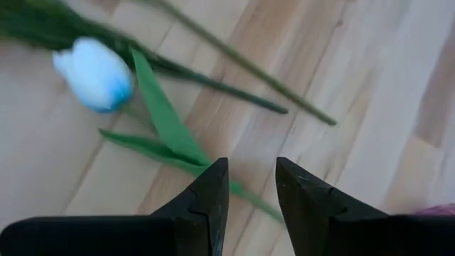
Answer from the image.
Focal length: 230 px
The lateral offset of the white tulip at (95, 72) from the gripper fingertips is 0.095 m left.
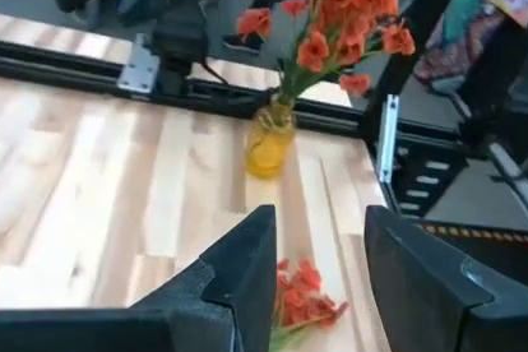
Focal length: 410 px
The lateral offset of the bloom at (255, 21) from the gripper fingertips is 0.040 m left.
